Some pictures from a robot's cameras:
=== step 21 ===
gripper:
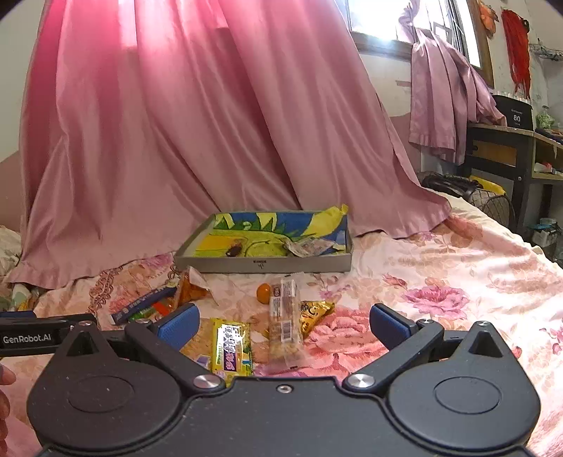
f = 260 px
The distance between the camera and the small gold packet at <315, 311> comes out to 0.379 metres.
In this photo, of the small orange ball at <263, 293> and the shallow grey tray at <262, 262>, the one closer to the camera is the small orange ball.
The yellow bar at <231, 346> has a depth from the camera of 0.308 metres.
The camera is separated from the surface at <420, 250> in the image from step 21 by 0.497 metres.
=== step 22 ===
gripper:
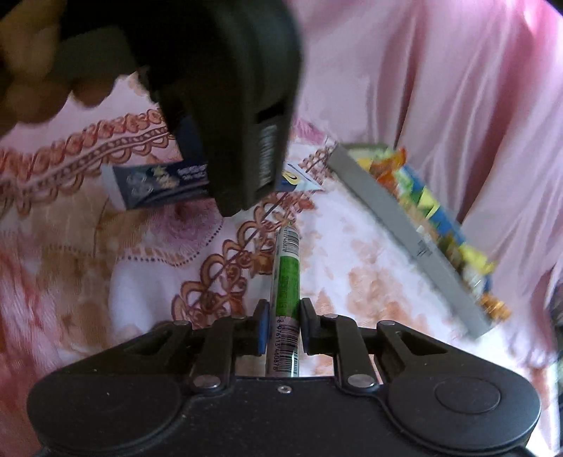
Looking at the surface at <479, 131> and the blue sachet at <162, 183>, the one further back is the surface at <479, 131>.
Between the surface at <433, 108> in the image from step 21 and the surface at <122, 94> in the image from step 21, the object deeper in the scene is the surface at <433, 108> in the image from step 21.
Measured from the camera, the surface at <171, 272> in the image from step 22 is 0.146 metres away.
